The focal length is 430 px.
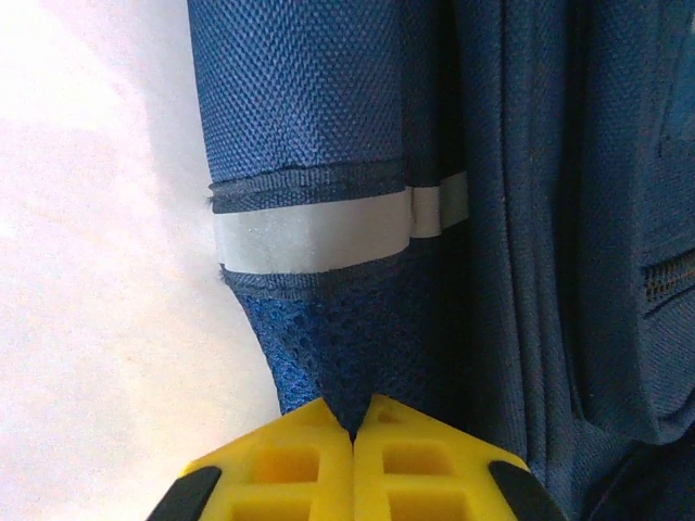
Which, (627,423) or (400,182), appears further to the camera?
(627,423)

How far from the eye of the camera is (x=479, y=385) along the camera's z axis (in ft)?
0.32

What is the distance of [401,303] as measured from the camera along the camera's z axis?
85 mm

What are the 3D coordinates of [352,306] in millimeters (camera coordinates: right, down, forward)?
(1, 8, 71)

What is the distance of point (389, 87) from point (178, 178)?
0.05 m

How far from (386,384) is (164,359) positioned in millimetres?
47

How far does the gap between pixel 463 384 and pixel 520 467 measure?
0.04m

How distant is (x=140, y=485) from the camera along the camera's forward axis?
9.0 cm

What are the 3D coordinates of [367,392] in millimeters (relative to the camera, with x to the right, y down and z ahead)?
(4, 24, 77)

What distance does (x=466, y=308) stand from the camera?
0.10 meters

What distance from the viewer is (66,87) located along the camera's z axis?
0.07m

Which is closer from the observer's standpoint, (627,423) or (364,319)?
(364,319)

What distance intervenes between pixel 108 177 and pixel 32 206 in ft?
0.04

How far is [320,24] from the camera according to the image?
5.9cm

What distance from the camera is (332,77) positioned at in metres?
0.06

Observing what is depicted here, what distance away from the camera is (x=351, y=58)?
0.06 meters

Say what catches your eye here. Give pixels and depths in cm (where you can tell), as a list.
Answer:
- blue mesh [348, 337]
- worktop [86, 272]: 7.9 cm

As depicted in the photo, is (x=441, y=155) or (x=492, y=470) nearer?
(x=492, y=470)
